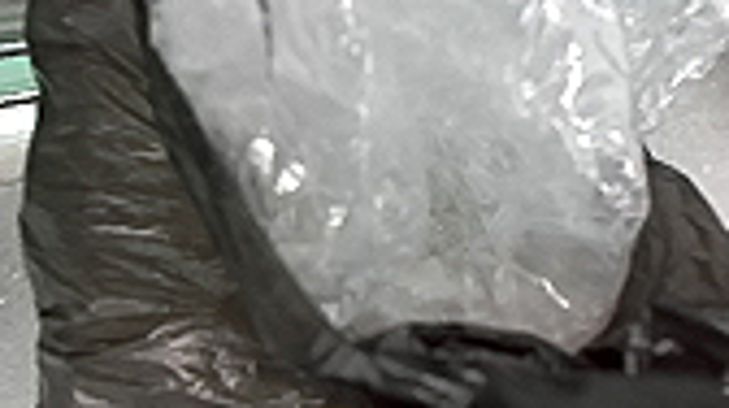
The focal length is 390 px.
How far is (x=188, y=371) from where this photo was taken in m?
0.142

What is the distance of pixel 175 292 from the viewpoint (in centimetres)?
15.0

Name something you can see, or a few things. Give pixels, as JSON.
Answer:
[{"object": "black trash bag", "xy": [119, 206]}]

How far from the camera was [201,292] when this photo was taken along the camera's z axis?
0.151 meters
